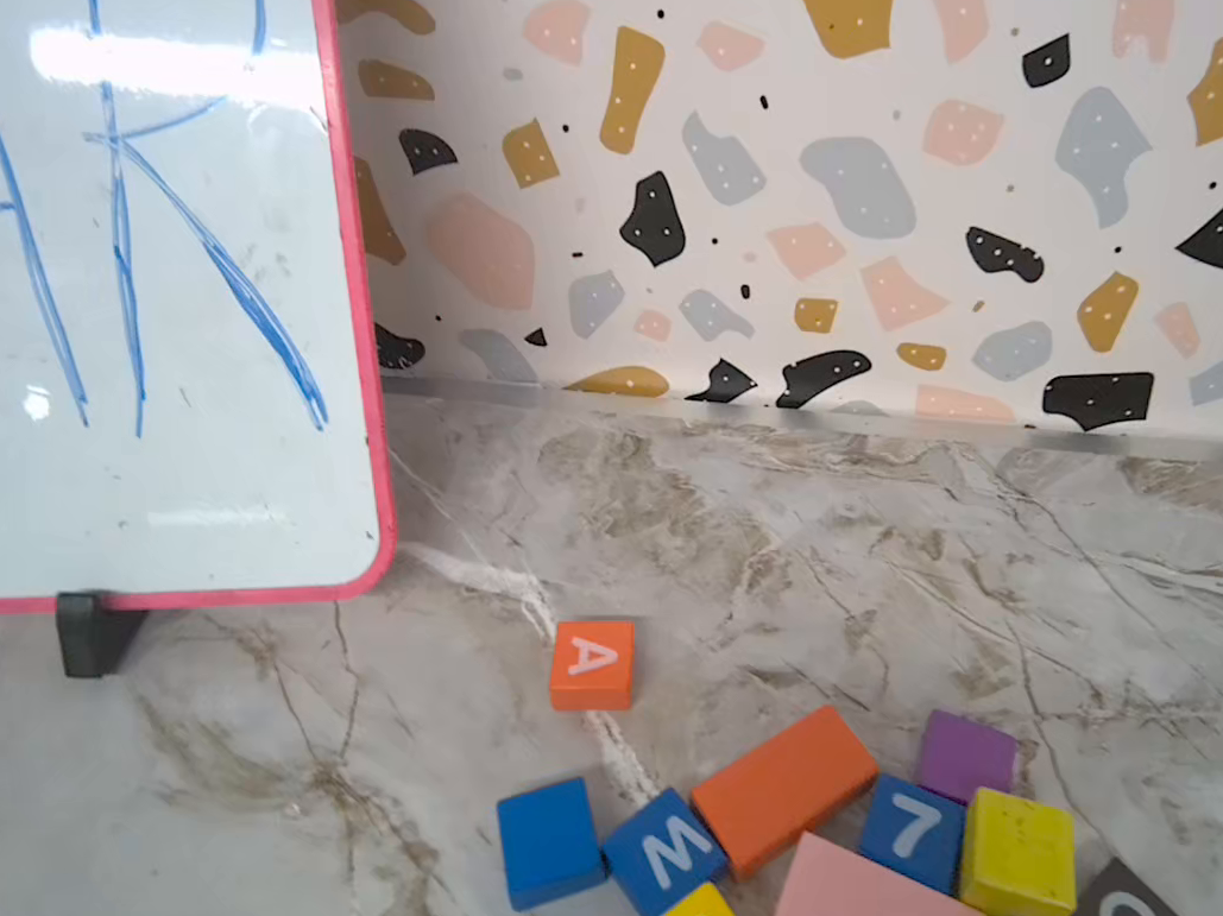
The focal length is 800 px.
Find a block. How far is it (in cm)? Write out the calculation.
Pixel: (592, 663)
Edge pixels: (593, 620), (593, 709)
Size in the image = 709 - 620 = 89 px
Real size ≈ 3.2 cm
Depth = focal length · real size / size in the image = 800 · 3.2 / 89 = 28.8 cm
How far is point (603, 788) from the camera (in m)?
0.282
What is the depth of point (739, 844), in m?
0.256
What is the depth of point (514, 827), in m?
0.258
